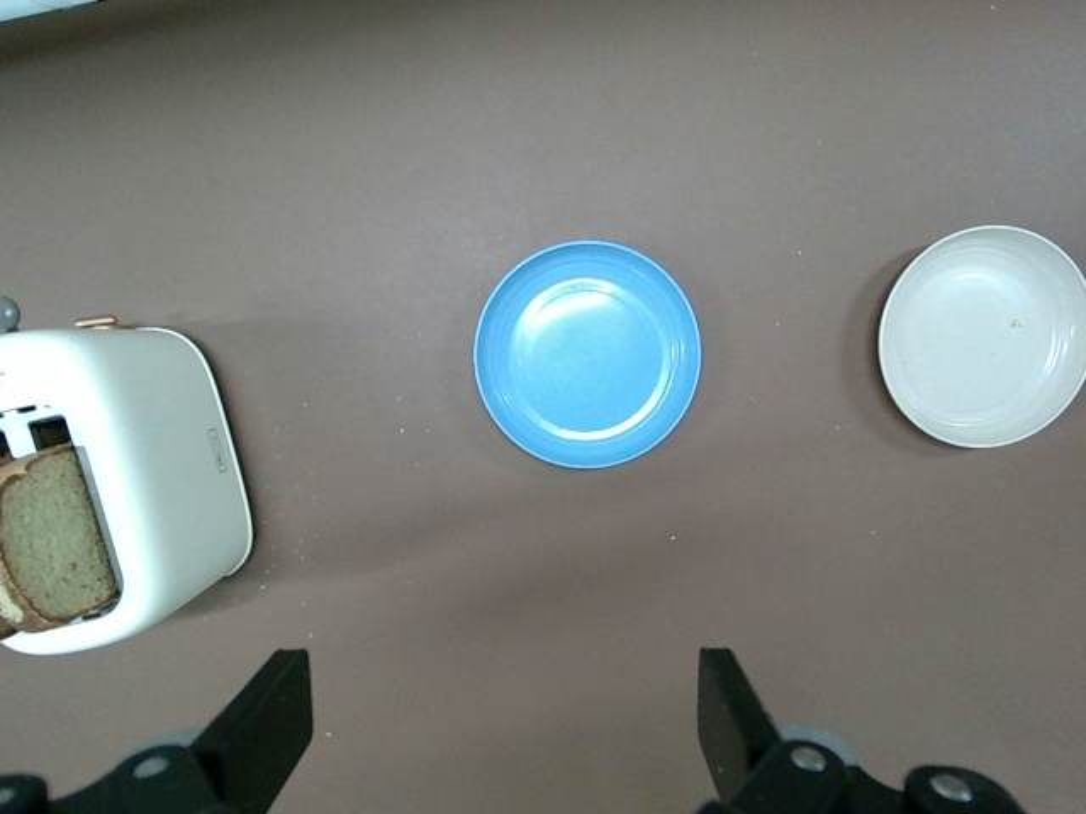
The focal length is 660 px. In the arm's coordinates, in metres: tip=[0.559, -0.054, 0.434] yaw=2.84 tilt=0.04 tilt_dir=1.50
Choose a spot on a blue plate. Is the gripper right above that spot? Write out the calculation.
Blue plate: at (586, 338)
Going straight down, the gripper lands at: (532, 421)
Offset right in the picture ≈ 0.050 m
Offset up in the picture ≈ 0.073 m
Picture right, in the arm's axes = (cos(yaw), sin(yaw)) = (cos(2.84), sin(2.84)) = (-0.955, 0.297)
Picture up, in the arm's axes = (-sin(yaw), cos(yaw)) = (-0.297, -0.955)
Move = offset right · picture right + offset up · picture up = 0.050 · (-0.955, 0.297) + 0.073 · (-0.297, -0.955) = (-0.069, -0.055) m
Target = tip + move = (0.559, -0.054) + (-0.069, -0.055) = (0.490, -0.109) m
Length of the move = √((-0.069)² + (-0.055)²) = 0.088 m
Lined up (within 0.02 m)? 0.088 ≥ 0.02, so no
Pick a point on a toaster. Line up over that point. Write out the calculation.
Toaster: at (123, 394)
Going straight down, the gripper lands at: (532, 421)
Offset right in the picture ≈ -0.281 m
Offset up in the picture ≈ 0.044 m
Picture right, in the arm's axes = (cos(yaw), sin(yaw)) = (cos(2.84), sin(2.84)) = (-0.955, 0.297)
Picture up, in the arm's axes = (-sin(yaw), cos(yaw)) = (-0.297, -0.955)
Move = offset right · picture right + offset up · picture up = -0.281 · (-0.955, 0.297) + 0.044 · (-0.297, -0.955) = (0.255, -0.125) m
Target = tip + move = (0.559, -0.054) + (0.255, -0.125) = (0.814, -0.179) m
Length of the move = √(0.255² + (-0.125)²) = 0.284 m
Lined up before the move (within 0.02 m)? 0.284 ≥ 0.02, so no
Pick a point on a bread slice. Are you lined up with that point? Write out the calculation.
Bread slice: at (58, 577)
Going straight down, the gripper lands at: (532, 421)
Offset right in the picture ≈ -0.299 m
Offset up in the picture ≈ -0.068 m
Picture right, in the arm's axes = (cos(yaw), sin(yaw)) = (cos(2.84), sin(2.84)) = (-0.955, 0.297)
Picture up, in the arm's axes = (-sin(yaw), cos(yaw)) = (-0.297, -0.955)
Move = offset right · picture right + offset up · picture up = -0.299 · (-0.955, 0.297) + (-0.068) · (-0.297, -0.955) = (0.306, -0.024) m
Target = tip + move = (0.559, -0.054) + (0.306, -0.024) = (0.865, -0.078) m
Length of the move = √(0.306² + (-0.024)²) = 0.307 m
Lined up (within 0.02 m)? 0.307 ≥ 0.02, so no
